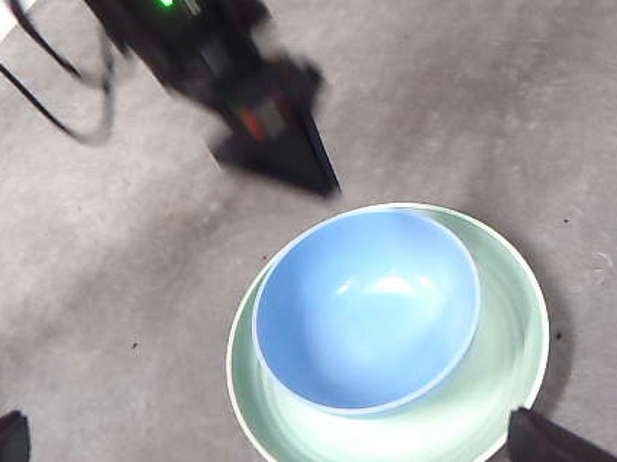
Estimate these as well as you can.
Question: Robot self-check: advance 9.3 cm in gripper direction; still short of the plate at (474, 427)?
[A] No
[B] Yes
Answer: B

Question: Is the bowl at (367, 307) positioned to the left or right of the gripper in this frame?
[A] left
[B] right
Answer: B

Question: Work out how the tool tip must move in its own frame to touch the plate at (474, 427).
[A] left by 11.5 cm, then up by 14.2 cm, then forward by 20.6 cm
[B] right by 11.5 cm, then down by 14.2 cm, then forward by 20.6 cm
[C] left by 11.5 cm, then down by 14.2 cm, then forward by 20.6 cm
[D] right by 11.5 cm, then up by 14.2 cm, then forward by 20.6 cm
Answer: B

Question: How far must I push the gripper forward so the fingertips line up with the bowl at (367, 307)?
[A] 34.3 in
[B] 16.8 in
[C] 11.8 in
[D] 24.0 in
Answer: C

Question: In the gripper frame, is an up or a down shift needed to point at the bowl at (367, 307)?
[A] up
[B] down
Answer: B

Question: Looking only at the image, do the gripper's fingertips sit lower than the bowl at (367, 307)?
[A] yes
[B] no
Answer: A

